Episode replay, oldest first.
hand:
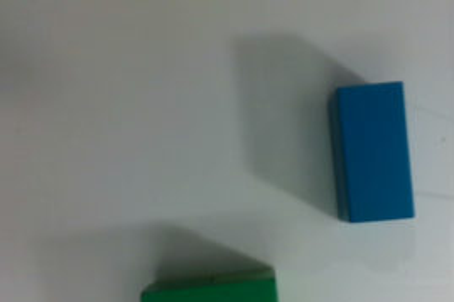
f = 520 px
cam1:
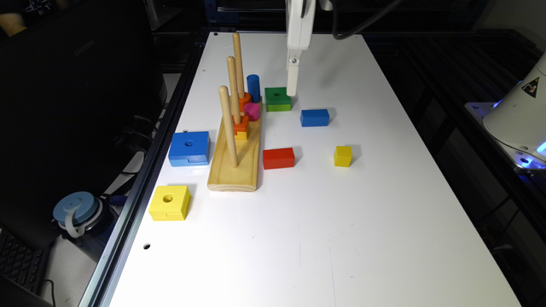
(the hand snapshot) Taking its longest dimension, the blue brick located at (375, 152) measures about 5.8 centimetres.
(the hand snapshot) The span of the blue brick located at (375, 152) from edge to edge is 3.3 centimetres.
